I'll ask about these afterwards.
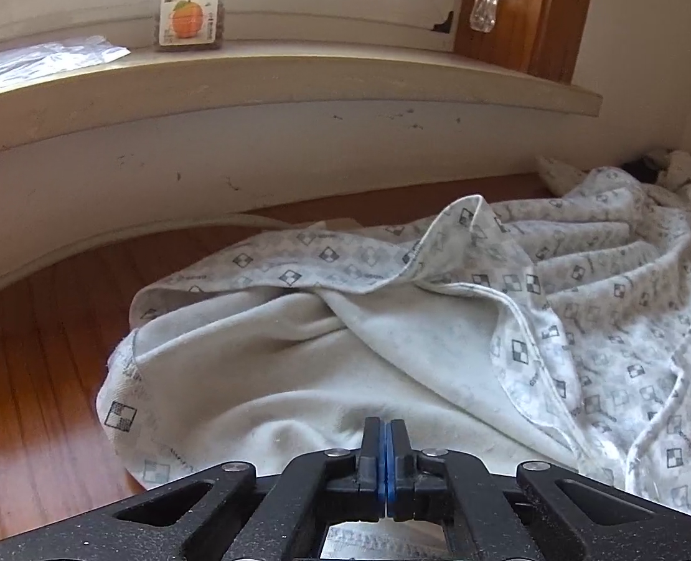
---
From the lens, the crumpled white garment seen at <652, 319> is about 253 millimetres away.
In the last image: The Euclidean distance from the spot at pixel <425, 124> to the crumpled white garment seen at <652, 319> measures 236 millimetres.
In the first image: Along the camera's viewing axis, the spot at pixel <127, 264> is 250 millimetres out.
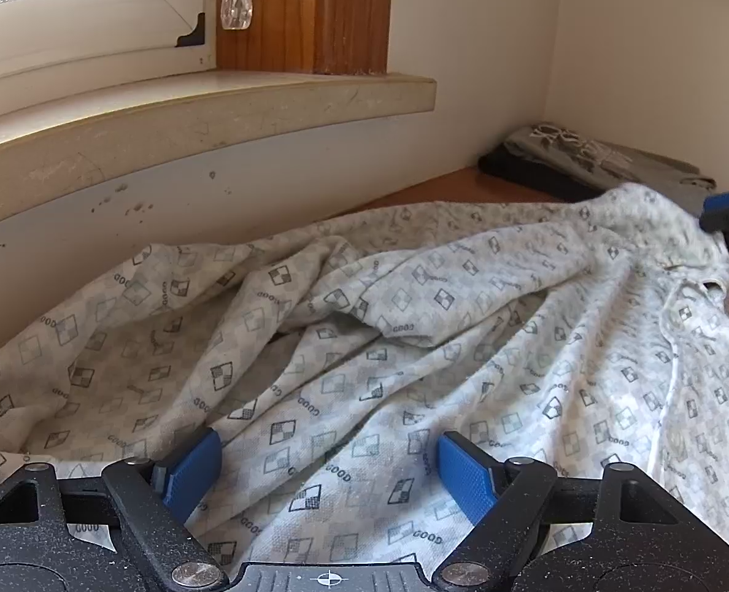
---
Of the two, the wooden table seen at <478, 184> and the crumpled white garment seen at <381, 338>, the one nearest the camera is the crumpled white garment.
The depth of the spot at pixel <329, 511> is 121 millimetres.
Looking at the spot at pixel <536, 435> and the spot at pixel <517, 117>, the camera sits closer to the spot at pixel <536, 435>.
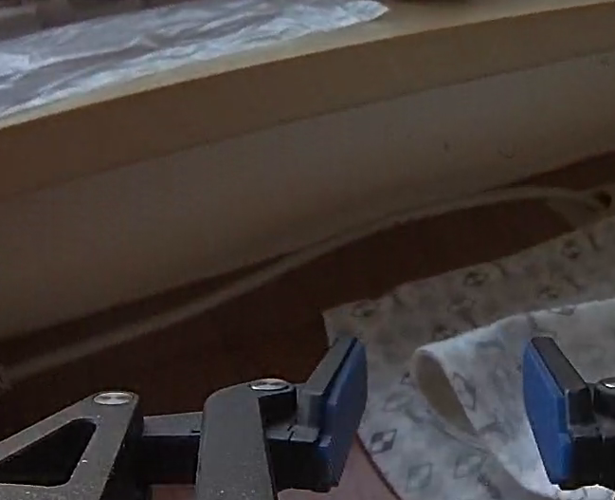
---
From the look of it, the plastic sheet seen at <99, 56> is 302 millimetres from the camera.
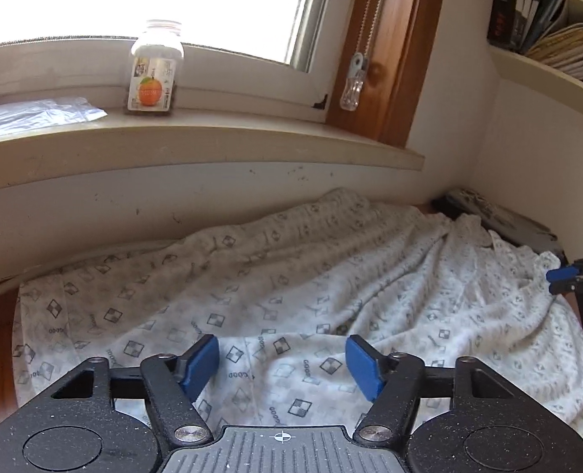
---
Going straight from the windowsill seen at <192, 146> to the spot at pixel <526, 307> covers 406 millimetres.
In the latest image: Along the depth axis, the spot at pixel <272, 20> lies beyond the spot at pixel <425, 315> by 123 millimetres.
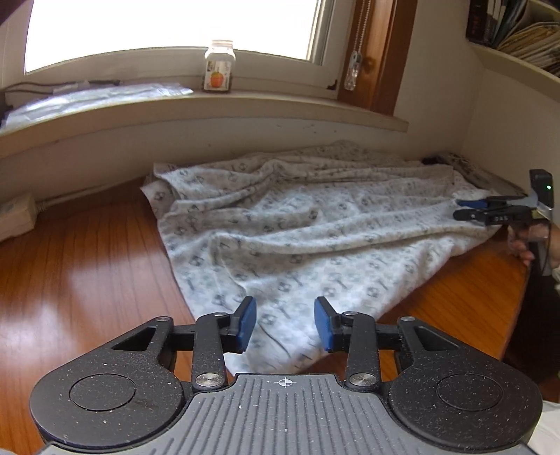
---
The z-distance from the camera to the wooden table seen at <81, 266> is 176 millimetres.
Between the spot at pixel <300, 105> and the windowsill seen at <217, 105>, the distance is 129 millimetres.
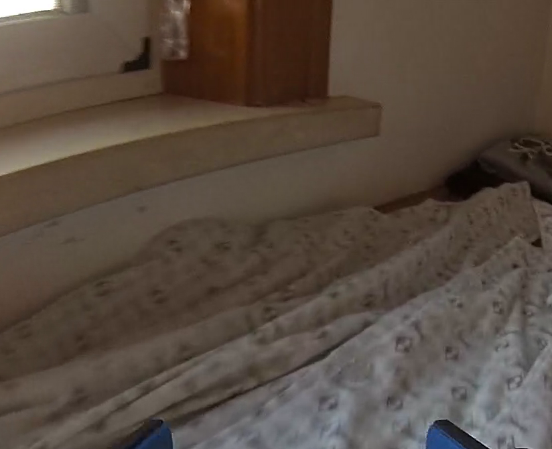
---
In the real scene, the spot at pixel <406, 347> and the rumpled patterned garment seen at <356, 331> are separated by 30 millimetres, point to point.
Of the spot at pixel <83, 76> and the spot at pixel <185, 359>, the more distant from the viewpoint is the spot at pixel <83, 76>.
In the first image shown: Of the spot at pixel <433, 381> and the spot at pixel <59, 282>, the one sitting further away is the spot at pixel <59, 282>.
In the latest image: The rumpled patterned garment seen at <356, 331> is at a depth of 271 millimetres.
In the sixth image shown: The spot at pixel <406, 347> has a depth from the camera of 260 millimetres.
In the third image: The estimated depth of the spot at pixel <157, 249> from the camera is 347 millimetres.
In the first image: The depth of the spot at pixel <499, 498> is 78 millimetres.
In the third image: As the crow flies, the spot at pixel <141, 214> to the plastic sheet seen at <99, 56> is 77 millimetres.
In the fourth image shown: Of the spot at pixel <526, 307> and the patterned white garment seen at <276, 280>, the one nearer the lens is the patterned white garment seen at <276, 280>.
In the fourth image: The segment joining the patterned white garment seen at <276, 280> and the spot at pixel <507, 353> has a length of 221 millimetres.
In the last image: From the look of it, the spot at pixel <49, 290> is 267 millimetres from the camera.
